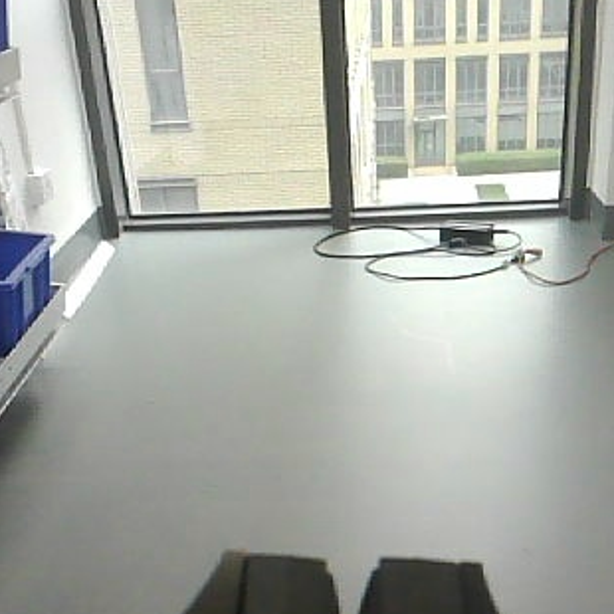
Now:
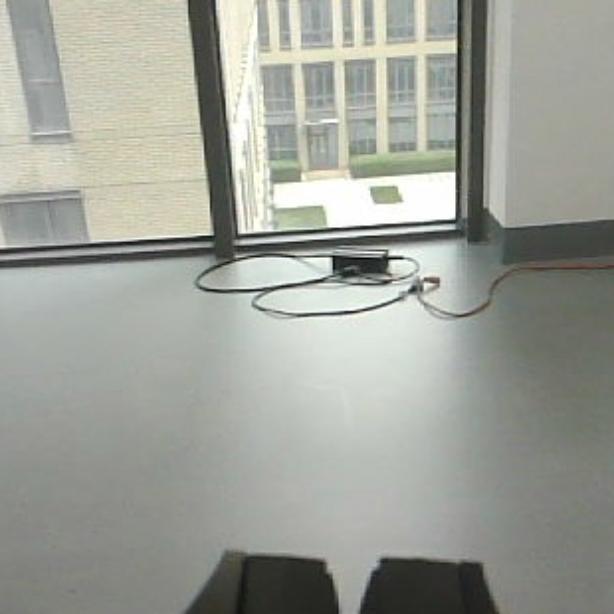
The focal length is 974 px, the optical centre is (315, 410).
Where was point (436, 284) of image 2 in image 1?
[538, 255]
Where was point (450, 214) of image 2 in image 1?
[554, 195]
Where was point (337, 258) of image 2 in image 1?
[445, 230]
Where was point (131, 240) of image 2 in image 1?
[257, 209]
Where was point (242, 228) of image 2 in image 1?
[357, 203]
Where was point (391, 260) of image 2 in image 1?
[495, 233]
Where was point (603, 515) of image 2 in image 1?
out of view
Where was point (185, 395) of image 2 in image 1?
[297, 342]
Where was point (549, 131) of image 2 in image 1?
out of view
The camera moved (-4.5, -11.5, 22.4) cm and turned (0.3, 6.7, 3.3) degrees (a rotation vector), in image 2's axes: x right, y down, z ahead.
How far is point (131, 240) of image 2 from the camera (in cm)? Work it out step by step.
In image 1: (257, 209)
Lens distortion: small
Without the rotation = (257, 209) rotated by (-0.3, -6.7, -3.3) degrees = (130, 218)
Parallax in y = 218 - 240 = -22 px
Pixels from centre = 218 - 410 = -192 px
Depth = (focal length × move down - pixels from centre × move ahead) / parallax = (974 × (-11.5) - (-192) × 22.4) / (-22) = (-11201 - (-4300.8)) / (-22) = -6900.2 / (-22) = 313.6 cm
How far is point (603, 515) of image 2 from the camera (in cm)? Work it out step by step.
In image 1: out of view, so can't triangulate
Estimated depth ≈ 170.9 cm
